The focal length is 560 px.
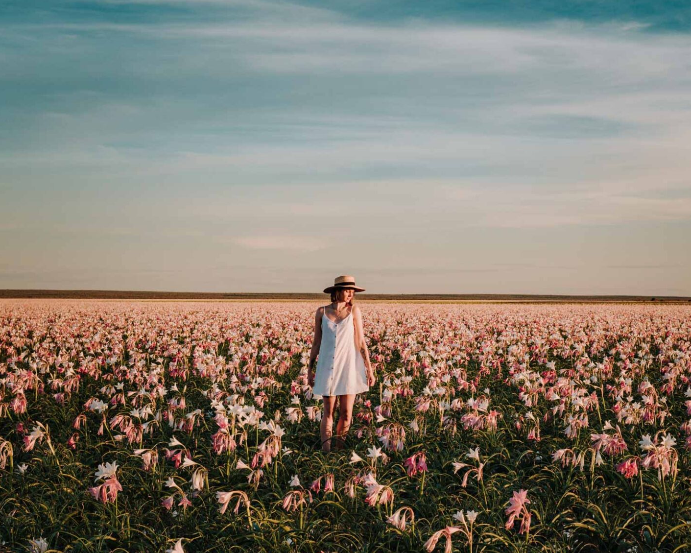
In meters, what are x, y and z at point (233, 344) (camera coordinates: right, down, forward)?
(-4.02, 2.44, 19.99)

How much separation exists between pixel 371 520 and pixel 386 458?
929 millimetres

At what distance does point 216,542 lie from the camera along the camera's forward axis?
5737 millimetres

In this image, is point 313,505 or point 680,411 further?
point 680,411

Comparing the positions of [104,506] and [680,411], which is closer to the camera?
[104,506]

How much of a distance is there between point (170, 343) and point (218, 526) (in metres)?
13.3

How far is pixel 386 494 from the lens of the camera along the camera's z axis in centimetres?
523

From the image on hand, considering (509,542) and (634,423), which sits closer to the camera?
(509,542)

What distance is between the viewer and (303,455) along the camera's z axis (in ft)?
27.9

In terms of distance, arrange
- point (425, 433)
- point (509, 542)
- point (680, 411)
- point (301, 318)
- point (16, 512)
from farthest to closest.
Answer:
point (301, 318), point (680, 411), point (425, 433), point (16, 512), point (509, 542)

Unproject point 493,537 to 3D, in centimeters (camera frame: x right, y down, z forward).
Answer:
(150, 265, 566)

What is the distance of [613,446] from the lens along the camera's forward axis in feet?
20.4

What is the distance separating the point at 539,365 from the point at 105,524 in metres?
15.4

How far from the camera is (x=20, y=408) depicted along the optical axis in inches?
376

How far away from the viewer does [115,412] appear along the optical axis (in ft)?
39.0

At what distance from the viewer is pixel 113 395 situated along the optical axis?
38.1 ft

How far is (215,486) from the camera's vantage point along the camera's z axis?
7.44 meters

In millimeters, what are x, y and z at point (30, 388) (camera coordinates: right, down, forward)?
(-7405, 2632, 13048)

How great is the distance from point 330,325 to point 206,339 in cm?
1434

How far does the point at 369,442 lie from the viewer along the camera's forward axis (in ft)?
29.7

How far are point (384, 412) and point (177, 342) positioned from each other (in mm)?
13043

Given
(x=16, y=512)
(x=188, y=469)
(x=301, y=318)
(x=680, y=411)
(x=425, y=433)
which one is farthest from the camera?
(x=301, y=318)

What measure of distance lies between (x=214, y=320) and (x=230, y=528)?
79.3 ft
